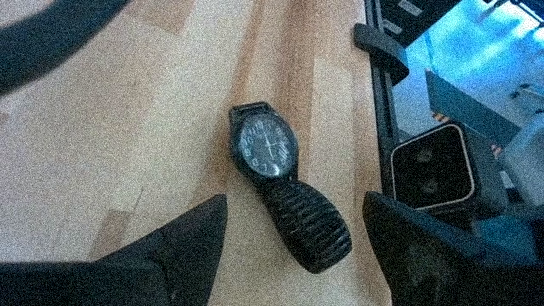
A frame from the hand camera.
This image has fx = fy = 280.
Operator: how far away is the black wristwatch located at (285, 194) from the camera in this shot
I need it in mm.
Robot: 123 mm.
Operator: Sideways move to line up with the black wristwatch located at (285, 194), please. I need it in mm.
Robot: Left by 5 mm.
